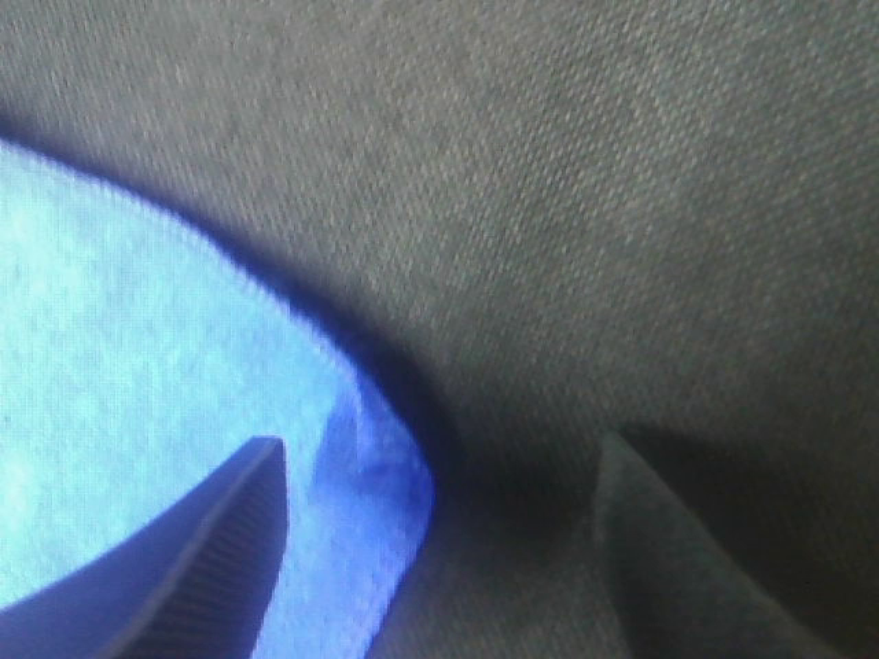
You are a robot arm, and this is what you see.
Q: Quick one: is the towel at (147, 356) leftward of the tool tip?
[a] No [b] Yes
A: [b]
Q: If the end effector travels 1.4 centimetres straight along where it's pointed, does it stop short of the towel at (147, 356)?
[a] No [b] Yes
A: [b]
